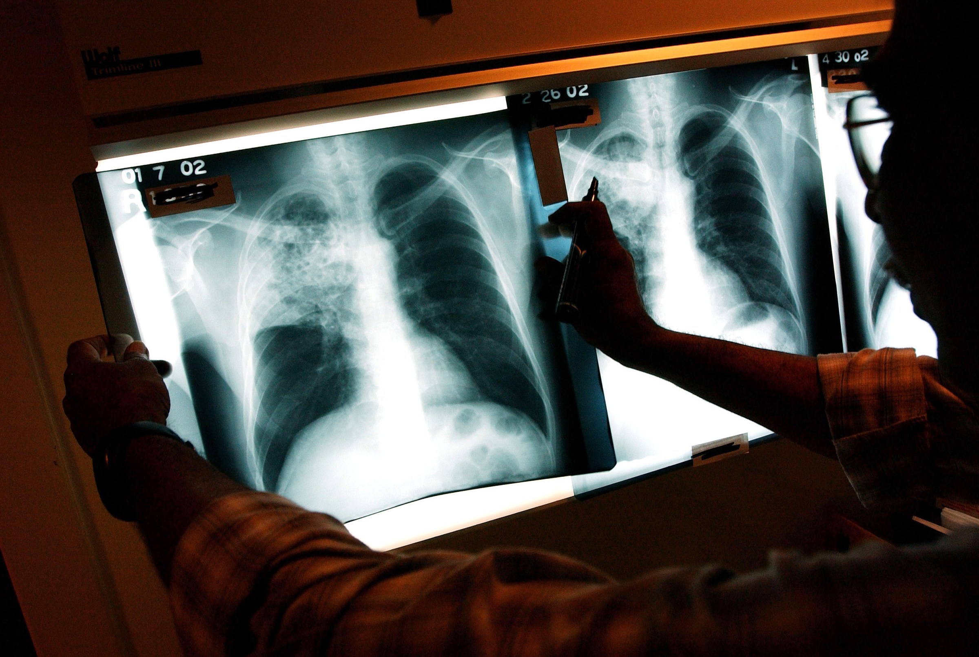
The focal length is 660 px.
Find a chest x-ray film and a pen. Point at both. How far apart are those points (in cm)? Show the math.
Chest x-ray film: pixel (353, 314), depth ≈ 59.4 cm
Pen: pixel (573, 270), depth ≈ 59.6 cm
Gap in the image plane ≈ 20.2 cm
Depth gap = 59.6 - 59.4 = 0.2 cm
Distance = sqrt(gap in the image plane^2 + depth gap^2) = sqrt(20.2^2 + 0.2^2) = 20.2 cm
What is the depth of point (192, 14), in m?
0.500
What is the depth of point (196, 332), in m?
0.559
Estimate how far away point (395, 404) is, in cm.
60.9
